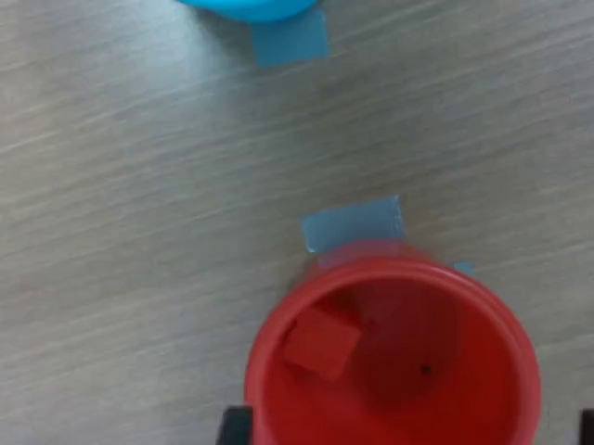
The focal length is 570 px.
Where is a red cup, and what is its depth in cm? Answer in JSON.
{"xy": [440, 370], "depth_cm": 24.9}
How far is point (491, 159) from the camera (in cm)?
24.2
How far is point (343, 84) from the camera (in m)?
0.240
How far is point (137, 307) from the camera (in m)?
0.263
